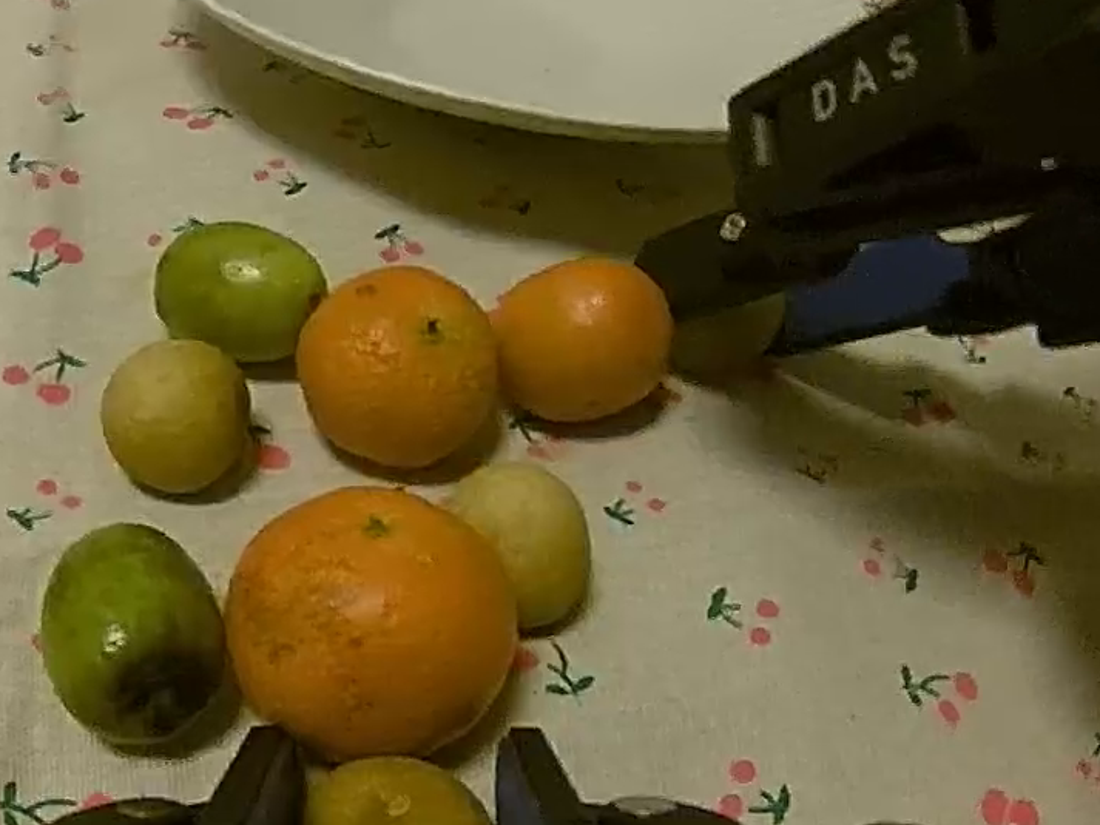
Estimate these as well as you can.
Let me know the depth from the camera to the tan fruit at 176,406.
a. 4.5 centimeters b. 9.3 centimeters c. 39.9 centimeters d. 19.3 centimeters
d

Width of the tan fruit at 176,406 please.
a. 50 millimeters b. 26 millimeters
b

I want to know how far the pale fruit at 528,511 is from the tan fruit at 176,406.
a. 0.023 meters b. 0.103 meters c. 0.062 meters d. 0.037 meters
c

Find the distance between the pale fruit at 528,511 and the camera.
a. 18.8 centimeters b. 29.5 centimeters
a

